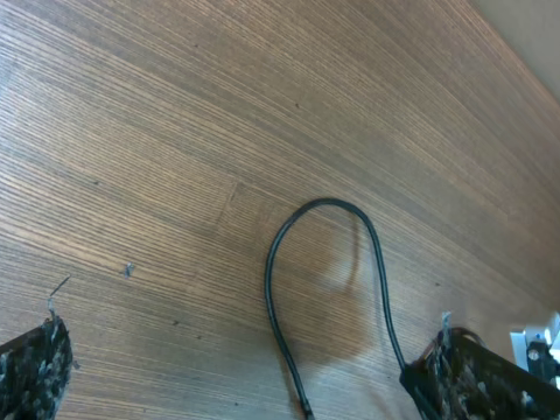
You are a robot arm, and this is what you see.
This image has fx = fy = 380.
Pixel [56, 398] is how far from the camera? I'd say 0.086 m.
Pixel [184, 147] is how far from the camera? I'd say 0.275 m.
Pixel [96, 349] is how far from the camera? I'd say 0.256 m.
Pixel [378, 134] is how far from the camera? I'd say 0.362 m.
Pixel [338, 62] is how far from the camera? I'd say 0.334 m.
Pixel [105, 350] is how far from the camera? I'd say 0.259 m.
